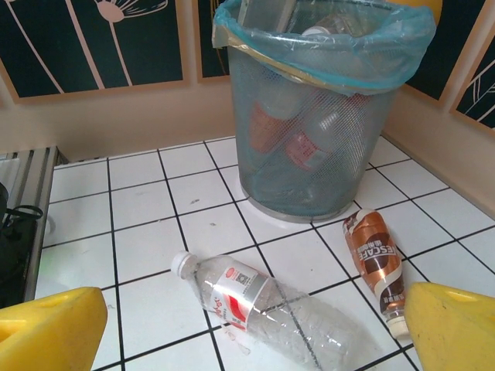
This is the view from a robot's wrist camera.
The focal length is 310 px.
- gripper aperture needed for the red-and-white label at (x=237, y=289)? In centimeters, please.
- 4.8cm
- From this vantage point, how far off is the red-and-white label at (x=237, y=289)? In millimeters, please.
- It's about 333mm away.
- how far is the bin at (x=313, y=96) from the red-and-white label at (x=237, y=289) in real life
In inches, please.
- About 9.0in, straight-line.
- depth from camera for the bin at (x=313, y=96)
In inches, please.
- It's 13.3in away.
